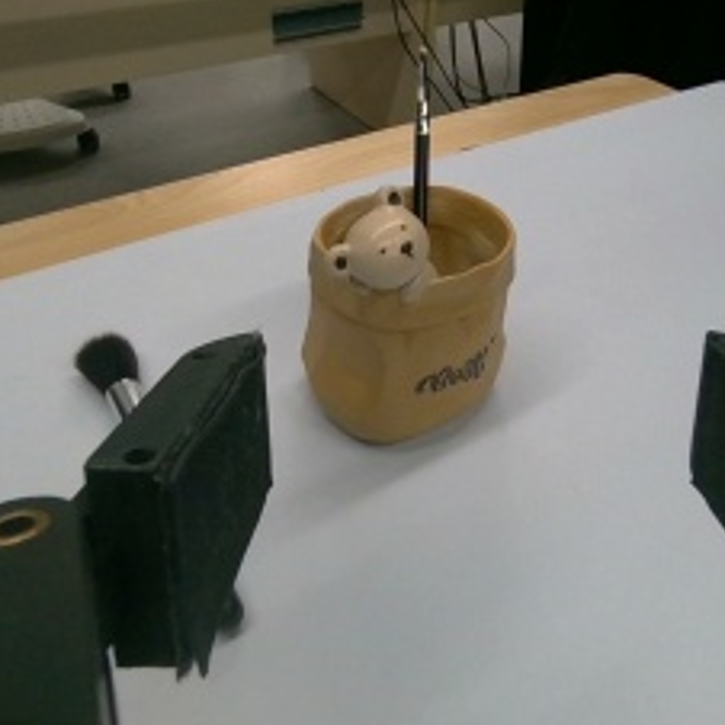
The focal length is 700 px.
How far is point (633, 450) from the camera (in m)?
0.285
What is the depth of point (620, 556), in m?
0.248
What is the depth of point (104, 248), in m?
0.419
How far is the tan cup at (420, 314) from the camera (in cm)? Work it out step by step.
Actual size ≈ 7.2 cm
Endpoints: (312, 307), (501, 320)
Size in the image = √((501 − 312)² + (320 − 307)²) = 189 px
Depth = focal length × actual size / size in the image = 700 × 7.2 / 189 = 26.7 cm
